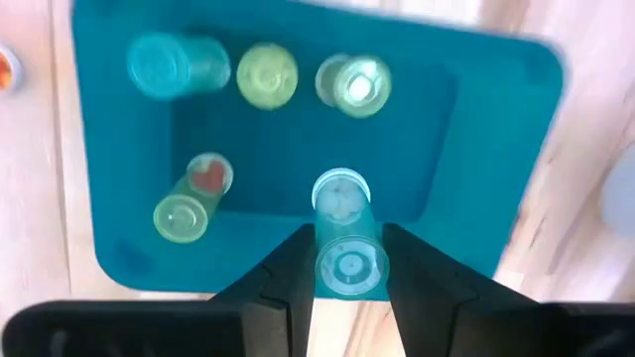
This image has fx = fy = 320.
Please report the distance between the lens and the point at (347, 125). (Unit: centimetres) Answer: 19.5
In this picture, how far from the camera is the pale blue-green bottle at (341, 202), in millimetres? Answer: 109
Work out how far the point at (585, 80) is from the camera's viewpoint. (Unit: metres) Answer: 0.202
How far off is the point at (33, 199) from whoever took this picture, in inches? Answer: 7.5
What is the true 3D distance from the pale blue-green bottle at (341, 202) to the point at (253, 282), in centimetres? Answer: 4.9
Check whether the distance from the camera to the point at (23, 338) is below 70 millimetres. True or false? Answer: True.
